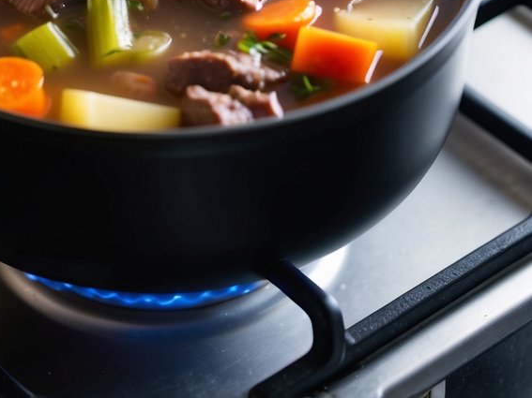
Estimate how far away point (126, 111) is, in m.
1.060
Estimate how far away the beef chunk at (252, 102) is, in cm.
105.3
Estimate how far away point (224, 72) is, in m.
1.072
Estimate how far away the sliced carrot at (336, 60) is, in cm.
108.0
